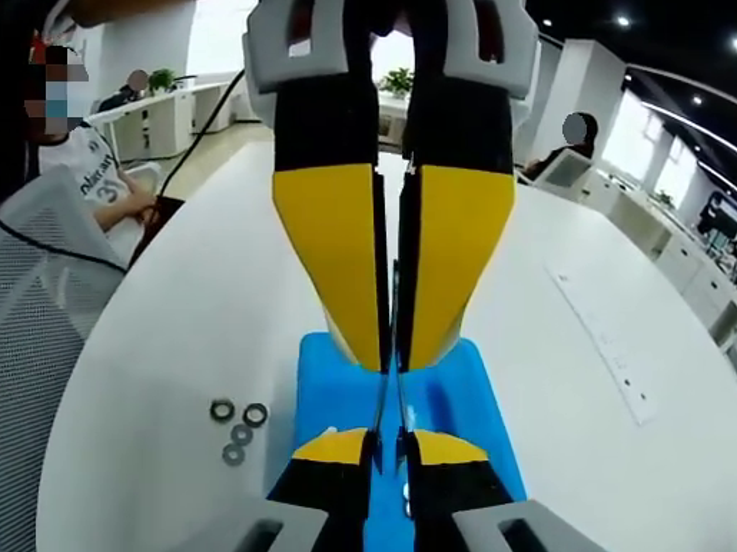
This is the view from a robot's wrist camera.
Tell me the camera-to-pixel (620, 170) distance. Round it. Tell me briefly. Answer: Pixel (620, 170) sits about 331 cm away.
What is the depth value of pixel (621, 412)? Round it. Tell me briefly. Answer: Estimated at 22 cm.
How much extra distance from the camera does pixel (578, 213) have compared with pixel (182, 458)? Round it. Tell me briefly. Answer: 60 cm.
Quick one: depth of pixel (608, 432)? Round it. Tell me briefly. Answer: 20 cm, roughly.
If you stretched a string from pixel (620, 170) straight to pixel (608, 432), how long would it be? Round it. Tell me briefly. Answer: They're about 515 cm apart.
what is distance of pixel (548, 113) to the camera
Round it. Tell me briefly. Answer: Roughly 342 cm from the viewpoint.
